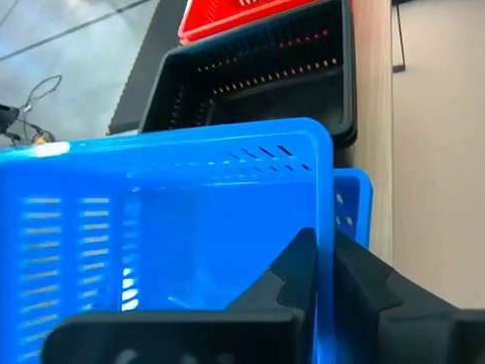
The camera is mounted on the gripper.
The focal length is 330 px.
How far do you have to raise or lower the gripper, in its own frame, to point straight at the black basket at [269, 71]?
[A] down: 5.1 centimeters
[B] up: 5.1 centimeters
[B] up: 5.1 centimeters

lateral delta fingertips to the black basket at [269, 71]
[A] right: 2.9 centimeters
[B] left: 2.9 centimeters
[B] left: 2.9 centimeters

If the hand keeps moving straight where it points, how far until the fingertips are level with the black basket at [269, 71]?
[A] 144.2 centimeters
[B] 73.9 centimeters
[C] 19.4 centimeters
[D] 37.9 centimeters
[C] 19.4 centimeters

